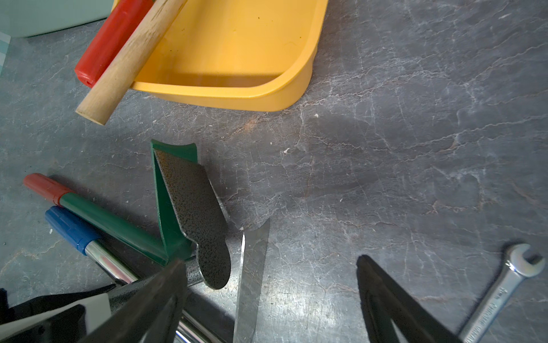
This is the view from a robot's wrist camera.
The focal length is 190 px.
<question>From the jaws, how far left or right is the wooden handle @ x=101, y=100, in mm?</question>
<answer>About 157 mm to the left.</answer>
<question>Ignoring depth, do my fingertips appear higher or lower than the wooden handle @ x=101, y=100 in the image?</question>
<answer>In the image, the fingertips appear lower than the wooden handle @ x=101, y=100.</answer>
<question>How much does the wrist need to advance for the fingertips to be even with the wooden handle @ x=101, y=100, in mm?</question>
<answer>Looks like 120 mm.</answer>
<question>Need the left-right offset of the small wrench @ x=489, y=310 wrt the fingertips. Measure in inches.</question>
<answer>6.5 in to the right to line up with the small wrench @ x=489, y=310.</answer>
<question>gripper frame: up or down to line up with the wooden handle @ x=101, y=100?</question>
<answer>For pointing at the wooden handle @ x=101, y=100, the required vertical shift in gripper coordinates is up.</answer>
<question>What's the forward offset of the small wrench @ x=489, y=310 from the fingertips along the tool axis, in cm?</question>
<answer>Roughly 2.3 cm.</answer>
